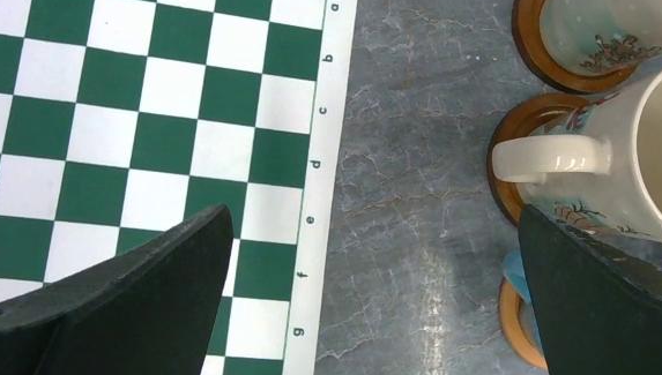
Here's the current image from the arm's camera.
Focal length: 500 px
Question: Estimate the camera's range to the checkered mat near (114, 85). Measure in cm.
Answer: 33.1 centimeters

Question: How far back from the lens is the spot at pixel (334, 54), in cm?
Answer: 34.6 centimeters

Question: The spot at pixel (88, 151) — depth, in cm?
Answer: 32.7 centimeters

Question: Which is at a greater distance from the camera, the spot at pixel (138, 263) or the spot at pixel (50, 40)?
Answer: The spot at pixel (50, 40)

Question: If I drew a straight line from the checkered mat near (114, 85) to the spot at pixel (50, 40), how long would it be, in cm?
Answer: 4.8 centimeters

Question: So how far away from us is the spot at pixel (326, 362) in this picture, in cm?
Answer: 33.7 centimeters

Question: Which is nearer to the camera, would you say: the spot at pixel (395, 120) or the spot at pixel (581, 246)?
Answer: The spot at pixel (581, 246)

